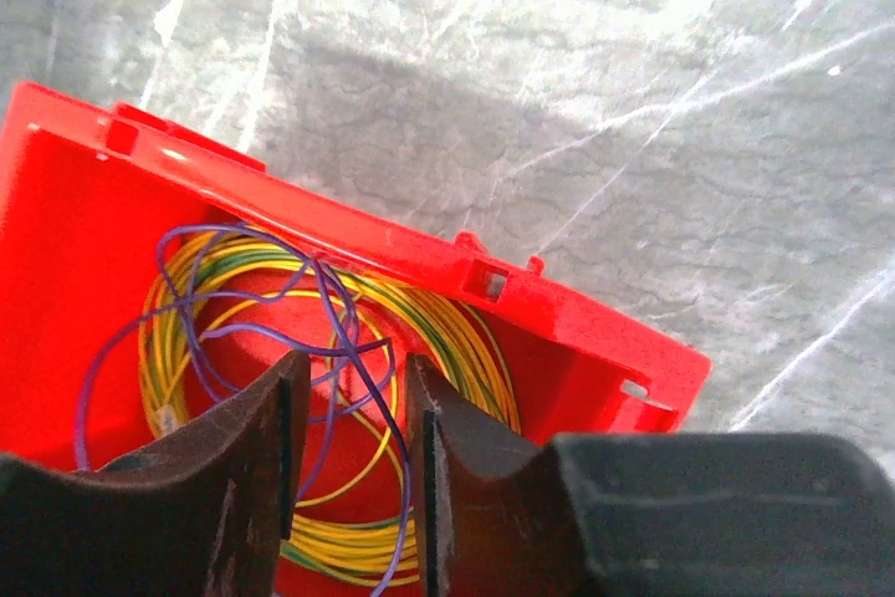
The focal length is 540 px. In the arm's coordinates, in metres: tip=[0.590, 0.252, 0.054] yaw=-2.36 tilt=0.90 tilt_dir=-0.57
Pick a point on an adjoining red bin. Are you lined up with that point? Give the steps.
Adjoining red bin: pixel (106, 177)
Going straight down, the gripper lands at: (388, 351)
Offset right in the picture ≈ -0.067 m
Offset up in the picture ≈ 0.052 m
Picture right, in the arm's axes = (cos(yaw), sin(yaw)) = (cos(-2.36), sin(-2.36)) = (-0.710, -0.704)
Picture up, in the arm's axes = (-sin(yaw), cos(yaw)) = (0.704, -0.710)
Move = offset right · picture right + offset up · picture up = -0.067 · (-0.710, -0.704) + 0.052 · (0.704, -0.710) = (0.084, 0.010) m
Target = tip + move = (0.590, 0.252) + (0.084, 0.010) = (0.674, 0.262) m
Distance to move = √(0.084² + 0.010²) = 0.085 m
Lined up (within 0.02 m)? 0.085 ≥ 0.02, so no
